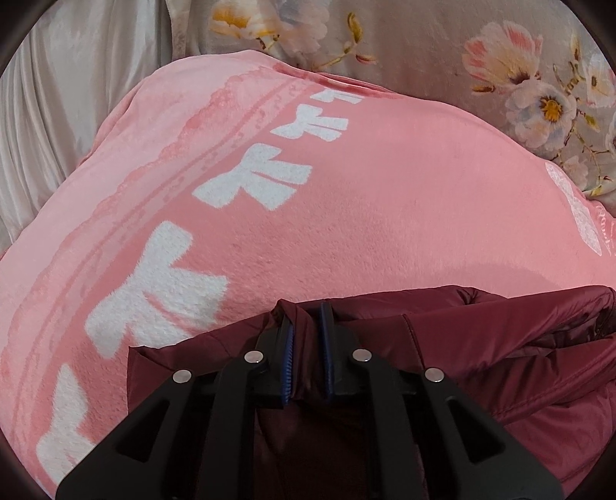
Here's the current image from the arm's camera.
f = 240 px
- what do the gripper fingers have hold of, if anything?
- a pinch of shiny maroon fabric
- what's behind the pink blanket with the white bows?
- A floral-print fabric and a pale draped fabric are behind it.
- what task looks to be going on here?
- handling or folding a garment
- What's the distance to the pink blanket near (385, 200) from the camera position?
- Approximately 0.216 meters.
